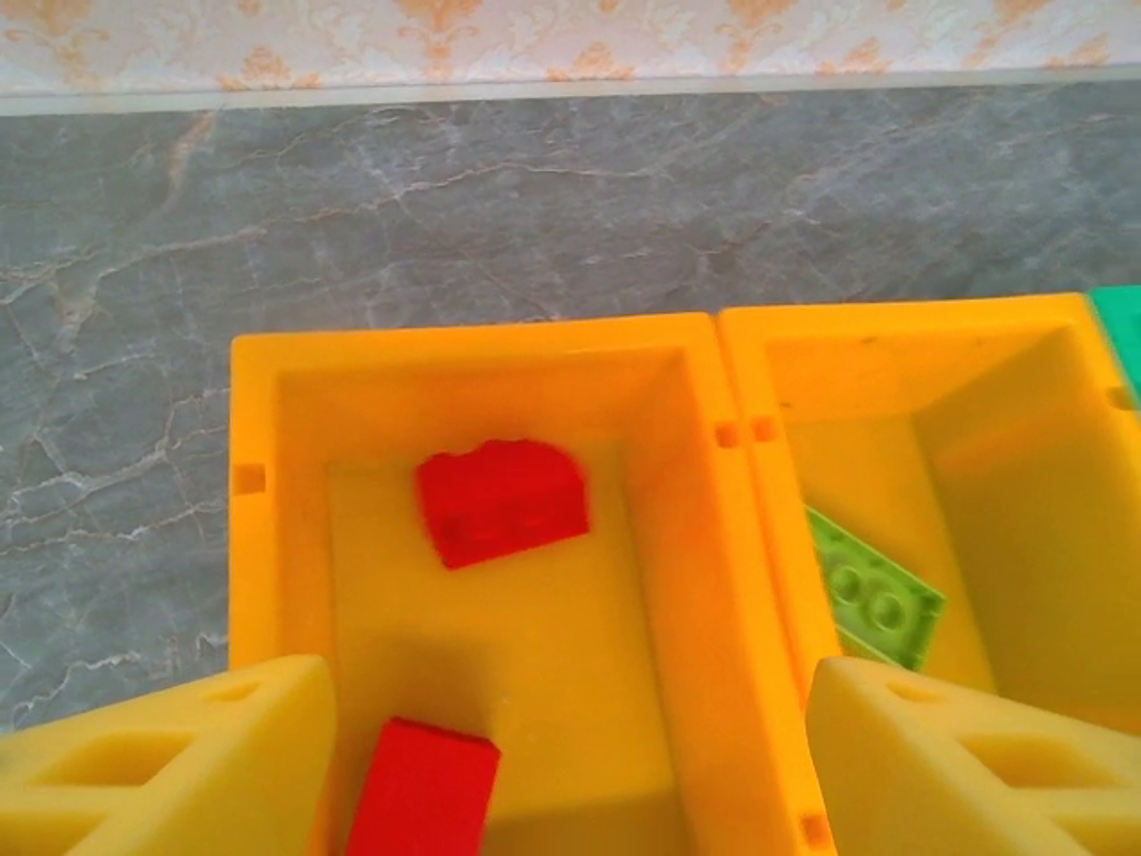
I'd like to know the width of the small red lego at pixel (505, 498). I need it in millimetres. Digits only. 35
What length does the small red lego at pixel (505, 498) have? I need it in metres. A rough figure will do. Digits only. 0.05
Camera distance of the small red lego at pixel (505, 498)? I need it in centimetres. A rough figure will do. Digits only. 21
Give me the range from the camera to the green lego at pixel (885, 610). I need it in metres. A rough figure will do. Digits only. 0.23
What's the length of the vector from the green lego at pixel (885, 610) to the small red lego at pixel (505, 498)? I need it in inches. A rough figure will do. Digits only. 5
